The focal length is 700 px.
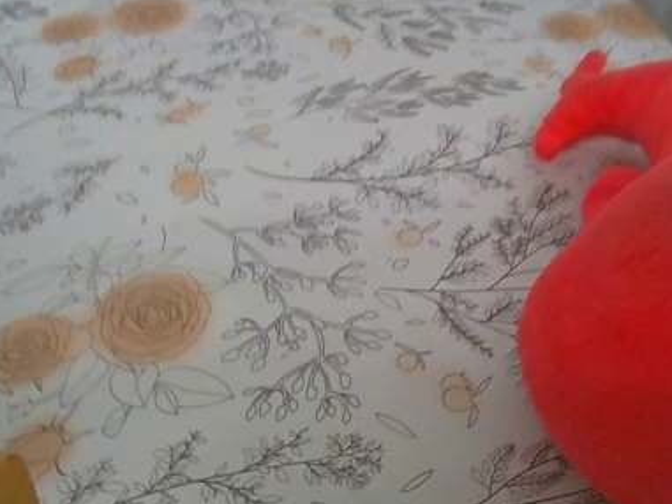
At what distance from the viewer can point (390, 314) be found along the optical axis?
9.49 inches

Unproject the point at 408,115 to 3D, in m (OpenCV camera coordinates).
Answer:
(0.033, -0.062, 0.313)

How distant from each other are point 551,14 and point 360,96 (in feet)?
0.412

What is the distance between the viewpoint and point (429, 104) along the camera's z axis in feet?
1.041

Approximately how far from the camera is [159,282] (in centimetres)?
25.5

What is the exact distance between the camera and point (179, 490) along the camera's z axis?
204 millimetres

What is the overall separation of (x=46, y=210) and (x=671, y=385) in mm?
236

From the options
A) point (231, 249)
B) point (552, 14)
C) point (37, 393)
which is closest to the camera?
point (37, 393)

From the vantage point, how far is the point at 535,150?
0.278 metres

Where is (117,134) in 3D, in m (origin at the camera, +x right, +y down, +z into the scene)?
(-0.096, -0.052, 0.312)

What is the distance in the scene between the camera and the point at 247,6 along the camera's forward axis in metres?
0.380

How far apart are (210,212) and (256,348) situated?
6.8 cm

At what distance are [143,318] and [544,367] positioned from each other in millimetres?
138

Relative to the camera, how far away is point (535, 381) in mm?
184

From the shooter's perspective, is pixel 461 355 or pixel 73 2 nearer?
pixel 461 355

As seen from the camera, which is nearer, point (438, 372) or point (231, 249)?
point (438, 372)

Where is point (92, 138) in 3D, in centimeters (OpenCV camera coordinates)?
(-10.6, -5.0, 31.0)

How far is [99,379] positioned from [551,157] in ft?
0.614

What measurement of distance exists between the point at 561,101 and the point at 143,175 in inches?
6.94

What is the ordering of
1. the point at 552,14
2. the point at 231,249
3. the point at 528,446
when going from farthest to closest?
the point at 552,14
the point at 231,249
the point at 528,446

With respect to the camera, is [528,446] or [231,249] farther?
[231,249]

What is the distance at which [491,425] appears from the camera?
21.2 cm

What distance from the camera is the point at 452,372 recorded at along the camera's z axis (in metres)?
0.225
